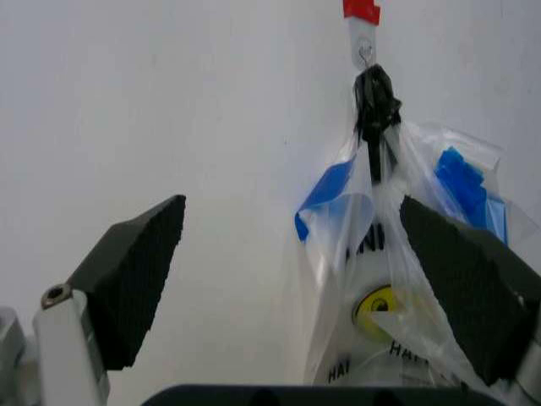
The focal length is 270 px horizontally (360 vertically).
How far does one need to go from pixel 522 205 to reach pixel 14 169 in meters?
0.75

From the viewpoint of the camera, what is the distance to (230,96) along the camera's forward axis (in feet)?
1.14

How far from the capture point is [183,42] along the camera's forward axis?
33.2 centimetres

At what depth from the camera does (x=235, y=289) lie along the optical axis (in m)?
0.36

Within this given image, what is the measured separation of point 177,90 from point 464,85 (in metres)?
0.44

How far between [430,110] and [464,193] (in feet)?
0.40

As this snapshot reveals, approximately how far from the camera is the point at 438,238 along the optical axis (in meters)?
0.10

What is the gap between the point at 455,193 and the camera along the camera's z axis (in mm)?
356

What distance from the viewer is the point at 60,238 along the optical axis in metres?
0.31

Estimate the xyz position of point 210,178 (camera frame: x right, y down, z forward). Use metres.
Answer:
(-0.073, -0.024, 0.346)

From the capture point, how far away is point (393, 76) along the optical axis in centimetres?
40.4

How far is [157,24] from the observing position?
0.33 meters

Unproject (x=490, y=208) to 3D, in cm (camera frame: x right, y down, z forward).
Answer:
(27.5, 0.4, 33.2)

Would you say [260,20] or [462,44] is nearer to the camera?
[260,20]

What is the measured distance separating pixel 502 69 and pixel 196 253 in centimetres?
54.2

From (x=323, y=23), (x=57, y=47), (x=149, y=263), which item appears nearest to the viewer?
(x=149, y=263)

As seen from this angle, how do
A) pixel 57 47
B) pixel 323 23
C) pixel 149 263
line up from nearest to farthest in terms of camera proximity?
pixel 149 263
pixel 57 47
pixel 323 23

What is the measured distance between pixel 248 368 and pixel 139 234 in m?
0.32

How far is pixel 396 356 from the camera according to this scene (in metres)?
0.39

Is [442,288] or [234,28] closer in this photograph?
[442,288]

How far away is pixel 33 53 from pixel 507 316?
416mm

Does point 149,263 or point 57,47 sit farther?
point 57,47

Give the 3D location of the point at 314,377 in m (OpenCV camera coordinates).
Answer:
(0.059, 0.161, 0.338)
